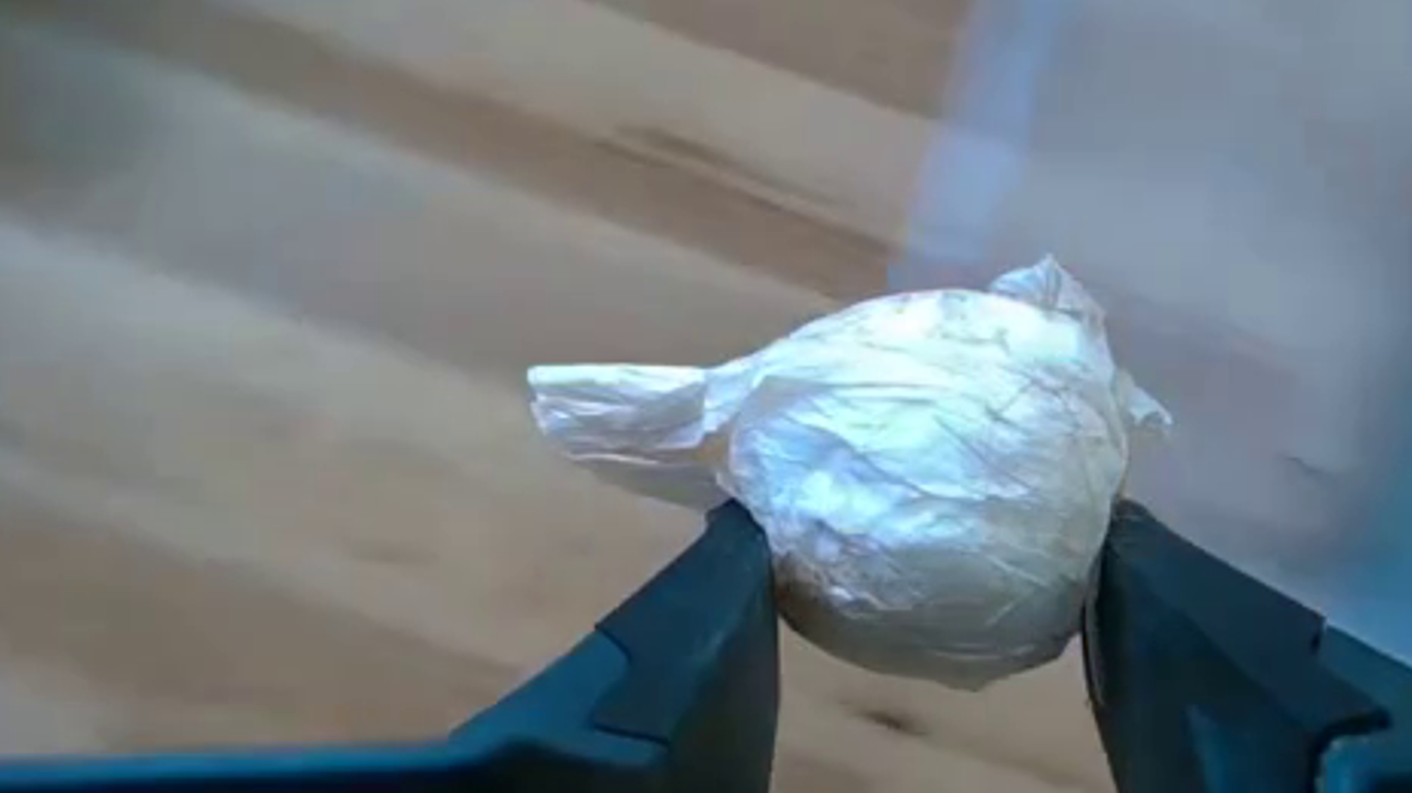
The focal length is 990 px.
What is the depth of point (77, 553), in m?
0.215
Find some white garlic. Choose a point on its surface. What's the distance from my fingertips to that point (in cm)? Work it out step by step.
Where the fingertips would meet: at (953, 546), depth ≈ 10.9 cm
White garlic: at (928, 480), depth ≈ 9.2 cm
Ahead = object depth − fingertip depth = 9.2 − 10.9 = -1.7 cm
Right of the fingertips ≈ -0.4 cm
Down from the fingertips ≈ -0.9 cm
Straight-line distance = √(ahead² + right² + down²) = √((-1.7)² + (-0.4)² + (-0.9)²) = 2.0 cm
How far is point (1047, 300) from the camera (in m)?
0.106
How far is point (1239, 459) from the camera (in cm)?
22.5
